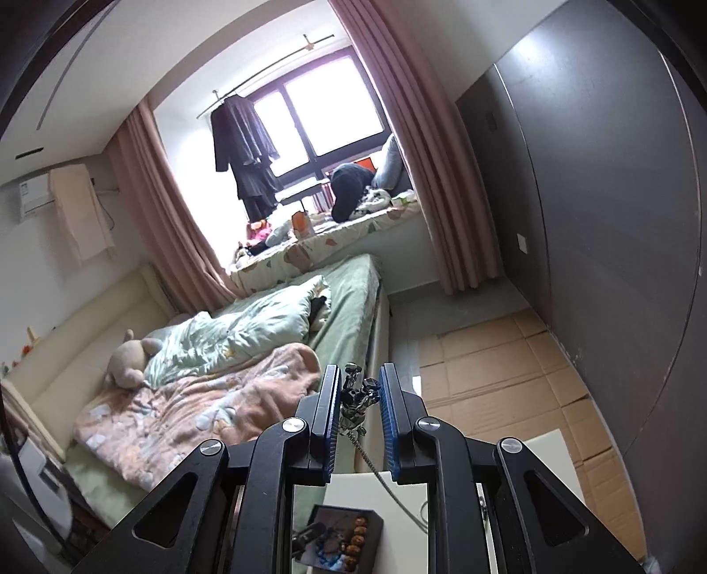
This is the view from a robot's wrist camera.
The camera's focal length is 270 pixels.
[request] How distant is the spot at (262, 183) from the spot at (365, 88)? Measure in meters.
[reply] 1.37 m.
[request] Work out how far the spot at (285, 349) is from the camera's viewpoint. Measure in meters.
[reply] 0.85 m.
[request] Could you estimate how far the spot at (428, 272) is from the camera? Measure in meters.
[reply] 1.81 m.
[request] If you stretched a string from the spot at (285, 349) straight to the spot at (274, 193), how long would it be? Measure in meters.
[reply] 1.84 m.
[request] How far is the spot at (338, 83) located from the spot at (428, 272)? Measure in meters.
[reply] 2.05 m.
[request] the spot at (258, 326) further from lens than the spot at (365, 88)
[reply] No.
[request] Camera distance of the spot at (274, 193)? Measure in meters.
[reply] 2.21 m.
